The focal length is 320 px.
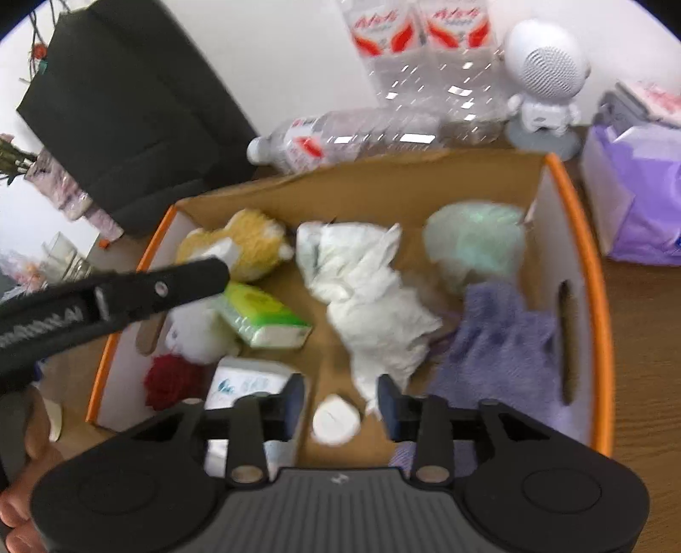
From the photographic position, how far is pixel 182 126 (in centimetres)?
25.9

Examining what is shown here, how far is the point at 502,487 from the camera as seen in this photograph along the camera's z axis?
0.05 metres

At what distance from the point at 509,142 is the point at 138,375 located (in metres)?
0.42

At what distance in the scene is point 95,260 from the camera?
0.49 metres

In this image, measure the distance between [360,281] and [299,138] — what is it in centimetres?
16.6

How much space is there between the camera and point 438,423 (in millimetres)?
78

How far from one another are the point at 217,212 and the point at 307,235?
0.339ft

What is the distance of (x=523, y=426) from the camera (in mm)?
71

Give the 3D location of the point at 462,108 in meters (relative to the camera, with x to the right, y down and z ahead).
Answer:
(0.117, -0.190, 0.243)

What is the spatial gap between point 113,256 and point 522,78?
2.055 ft

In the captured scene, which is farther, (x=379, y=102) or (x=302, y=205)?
(x=379, y=102)

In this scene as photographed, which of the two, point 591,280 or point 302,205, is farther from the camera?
point 302,205

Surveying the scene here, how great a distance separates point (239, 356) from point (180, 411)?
168 millimetres

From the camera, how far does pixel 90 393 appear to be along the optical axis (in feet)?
1.03

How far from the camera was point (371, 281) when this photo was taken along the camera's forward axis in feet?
0.66

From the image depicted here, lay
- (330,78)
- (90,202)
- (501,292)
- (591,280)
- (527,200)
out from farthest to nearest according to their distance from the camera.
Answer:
1. (90,202)
2. (330,78)
3. (527,200)
4. (501,292)
5. (591,280)

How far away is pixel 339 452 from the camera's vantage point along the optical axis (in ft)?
0.60

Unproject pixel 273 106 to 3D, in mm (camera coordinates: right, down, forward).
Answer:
(-83, -247, 328)

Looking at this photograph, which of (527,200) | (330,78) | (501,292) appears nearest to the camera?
(501,292)

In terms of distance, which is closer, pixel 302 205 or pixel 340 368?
pixel 340 368

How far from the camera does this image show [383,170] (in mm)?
198

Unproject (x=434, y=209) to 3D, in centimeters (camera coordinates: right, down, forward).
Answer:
(6.8, -7.1, 21.5)

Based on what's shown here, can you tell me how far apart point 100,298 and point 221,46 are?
0.35 meters
